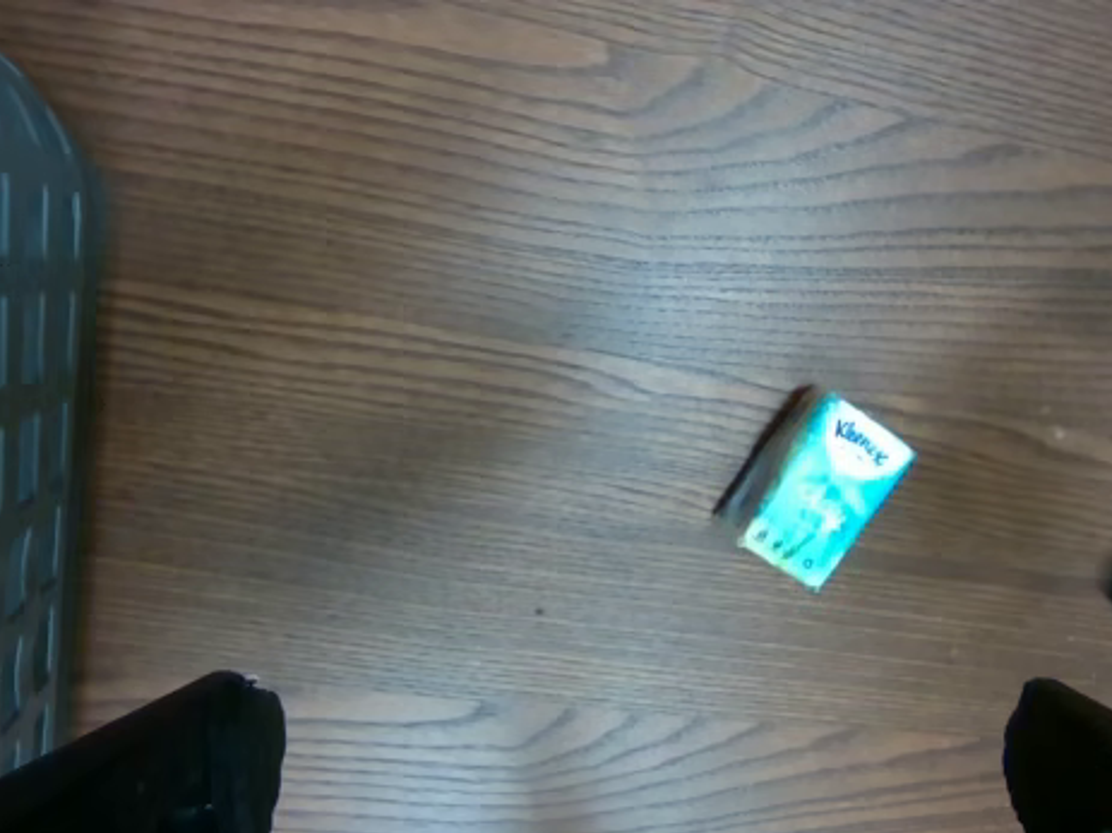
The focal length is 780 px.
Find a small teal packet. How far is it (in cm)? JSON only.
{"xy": [839, 459], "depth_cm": 32.4}
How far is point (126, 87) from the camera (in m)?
0.284
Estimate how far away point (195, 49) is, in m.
0.285
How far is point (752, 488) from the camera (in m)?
0.339
